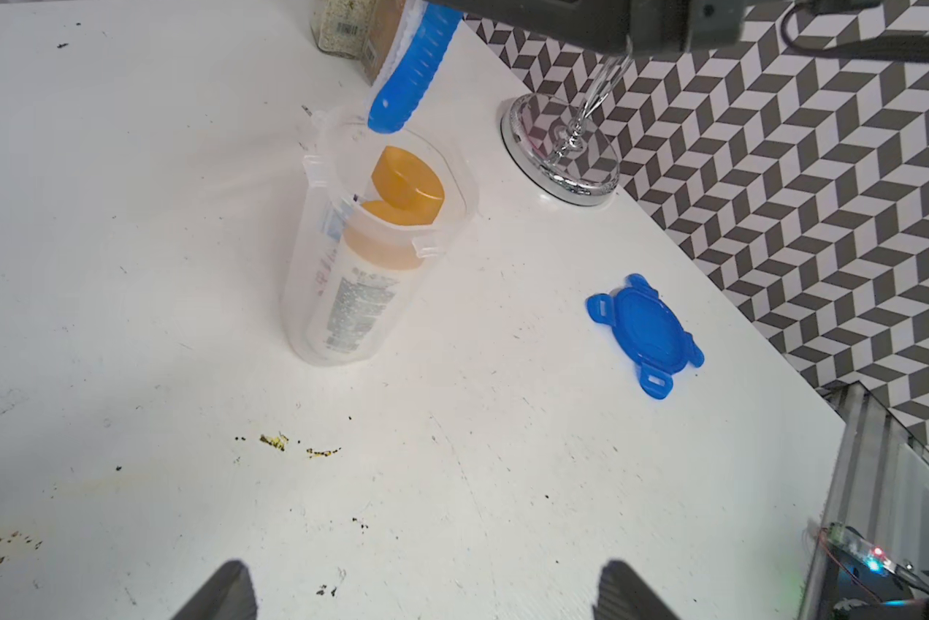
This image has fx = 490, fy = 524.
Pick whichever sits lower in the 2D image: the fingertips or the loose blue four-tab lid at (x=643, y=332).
The fingertips.
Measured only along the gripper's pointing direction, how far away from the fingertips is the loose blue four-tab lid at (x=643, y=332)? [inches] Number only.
12.9
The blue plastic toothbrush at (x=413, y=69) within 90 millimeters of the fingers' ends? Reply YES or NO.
NO.
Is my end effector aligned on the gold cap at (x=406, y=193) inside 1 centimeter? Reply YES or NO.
NO.
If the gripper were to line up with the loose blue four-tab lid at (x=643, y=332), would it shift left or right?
right
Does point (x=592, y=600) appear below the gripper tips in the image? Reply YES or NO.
YES.
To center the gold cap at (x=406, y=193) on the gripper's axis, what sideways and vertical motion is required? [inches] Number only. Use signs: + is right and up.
0.1, 0.8
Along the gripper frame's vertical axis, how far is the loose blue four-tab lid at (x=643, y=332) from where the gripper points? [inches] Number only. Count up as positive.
-5.7
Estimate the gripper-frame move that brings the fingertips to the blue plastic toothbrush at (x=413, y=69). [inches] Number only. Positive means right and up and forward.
0.2, 2.9, 6.4
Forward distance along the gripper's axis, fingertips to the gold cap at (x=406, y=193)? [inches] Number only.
7.0
